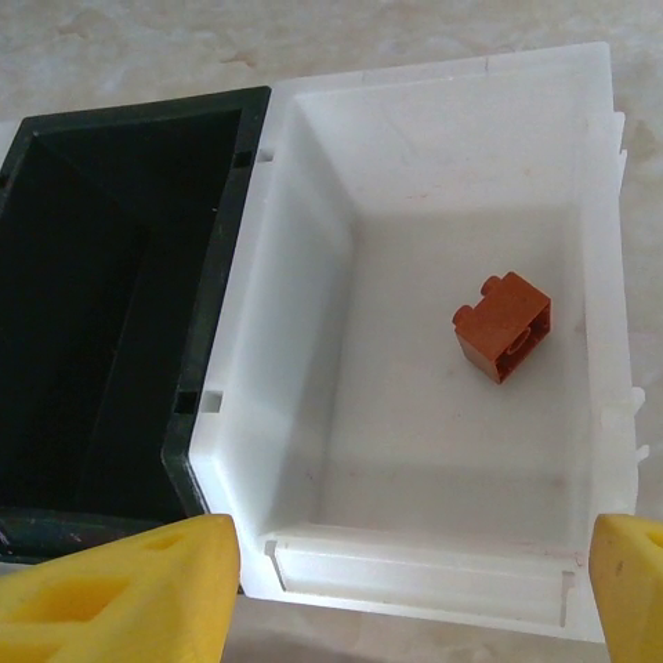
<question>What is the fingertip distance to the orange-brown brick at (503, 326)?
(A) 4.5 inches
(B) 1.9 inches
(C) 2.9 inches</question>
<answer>A</answer>
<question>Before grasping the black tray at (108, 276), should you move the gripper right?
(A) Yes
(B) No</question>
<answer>B</answer>
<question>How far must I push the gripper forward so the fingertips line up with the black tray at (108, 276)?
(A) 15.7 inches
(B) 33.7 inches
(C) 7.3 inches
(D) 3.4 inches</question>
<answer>C</answer>
